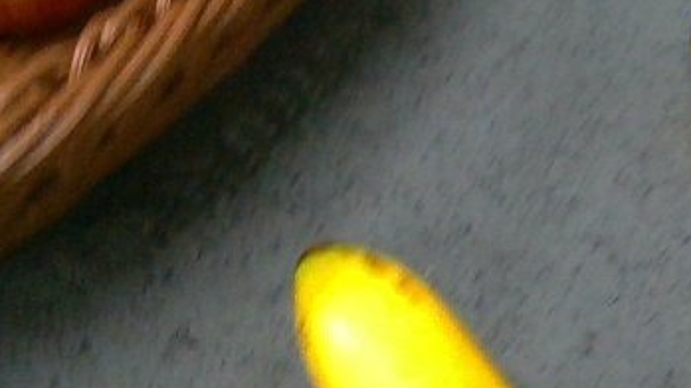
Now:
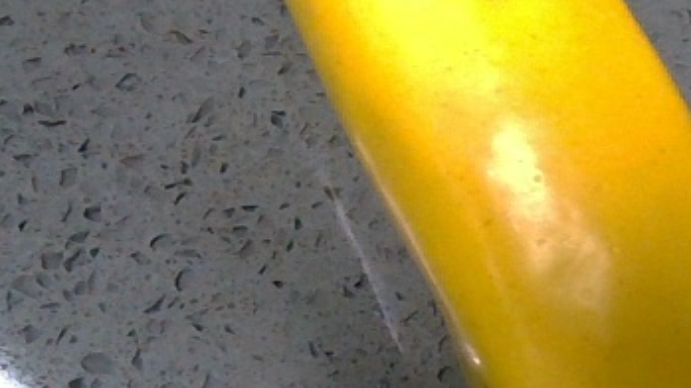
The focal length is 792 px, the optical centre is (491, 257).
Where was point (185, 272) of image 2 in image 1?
out of view
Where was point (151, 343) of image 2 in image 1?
out of view
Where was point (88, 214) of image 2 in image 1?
out of view
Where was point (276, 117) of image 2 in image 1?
out of view
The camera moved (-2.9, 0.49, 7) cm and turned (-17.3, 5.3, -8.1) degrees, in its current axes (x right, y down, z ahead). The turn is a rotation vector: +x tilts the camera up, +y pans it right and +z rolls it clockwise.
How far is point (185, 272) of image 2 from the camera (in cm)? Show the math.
Match in image 1: out of view, so can't triangulate
Depth by eye ≈ 10.8 cm
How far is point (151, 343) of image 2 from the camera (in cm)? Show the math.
Match in image 1: out of view, so can't triangulate
Depth by eye ≈ 10.5 cm
